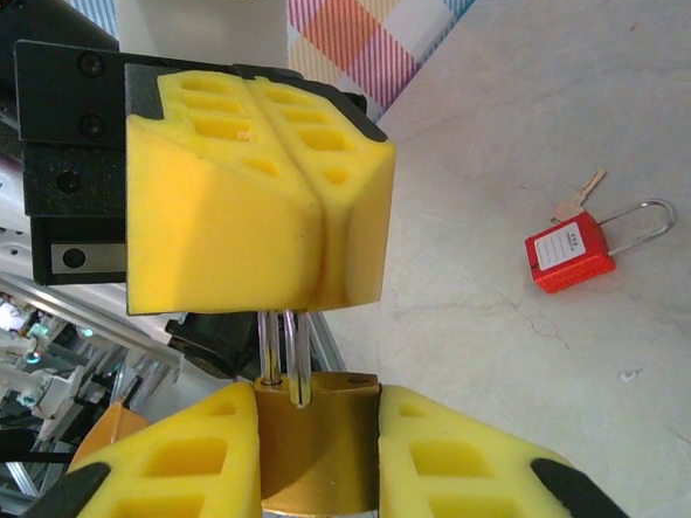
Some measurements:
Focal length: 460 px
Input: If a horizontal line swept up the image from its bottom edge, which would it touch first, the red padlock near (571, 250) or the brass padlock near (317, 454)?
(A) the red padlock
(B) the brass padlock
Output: (B)
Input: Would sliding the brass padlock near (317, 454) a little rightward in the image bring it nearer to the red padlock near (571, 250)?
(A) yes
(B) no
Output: (A)
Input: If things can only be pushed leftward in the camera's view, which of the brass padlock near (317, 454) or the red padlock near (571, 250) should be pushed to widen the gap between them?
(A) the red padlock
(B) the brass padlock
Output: (B)
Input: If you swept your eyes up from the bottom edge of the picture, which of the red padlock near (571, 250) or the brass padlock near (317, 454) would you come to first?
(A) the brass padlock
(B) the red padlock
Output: (A)
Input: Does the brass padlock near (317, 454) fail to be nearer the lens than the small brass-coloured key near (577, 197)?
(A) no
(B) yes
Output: (A)
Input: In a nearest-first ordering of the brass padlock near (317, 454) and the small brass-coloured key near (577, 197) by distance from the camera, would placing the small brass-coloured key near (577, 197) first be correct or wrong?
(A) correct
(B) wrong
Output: (B)
